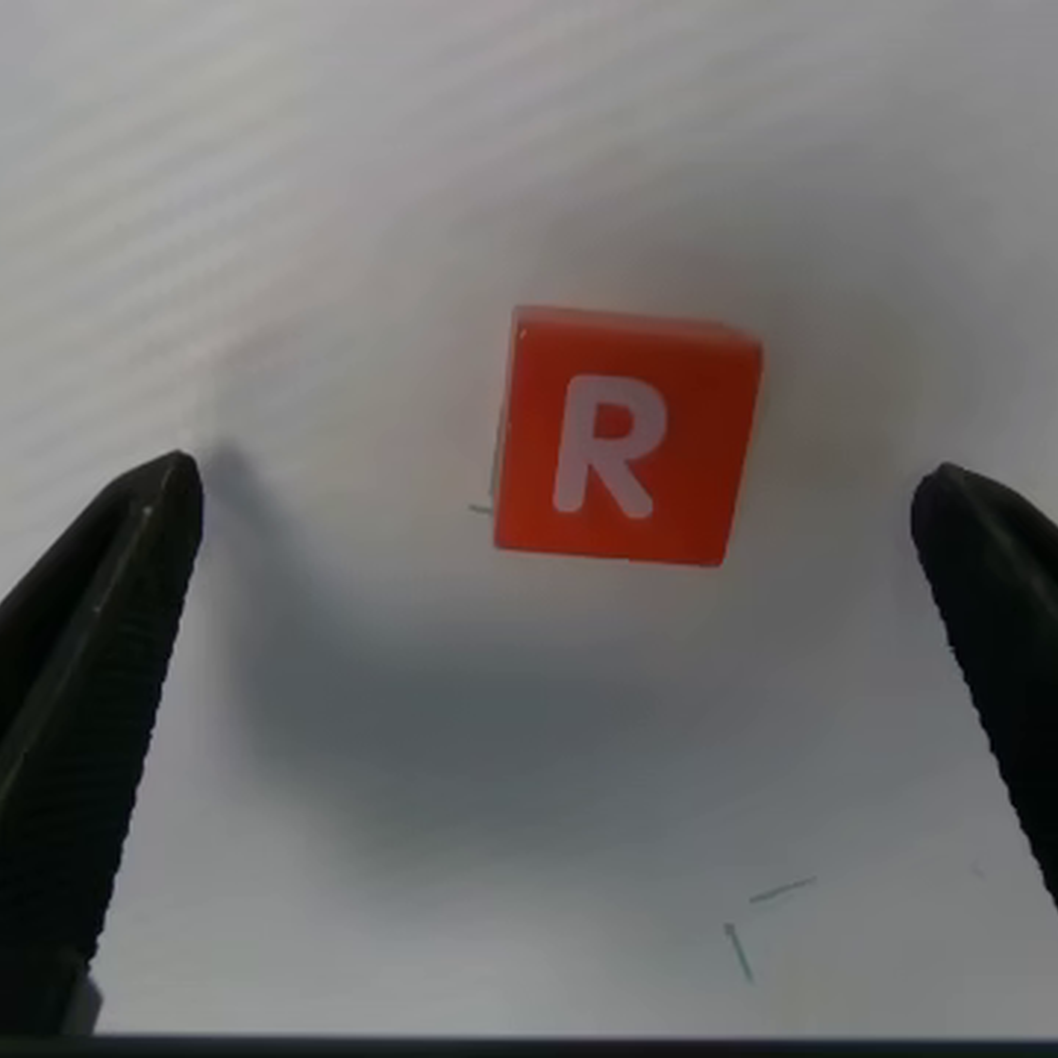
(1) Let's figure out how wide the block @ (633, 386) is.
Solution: 29 millimetres wide.
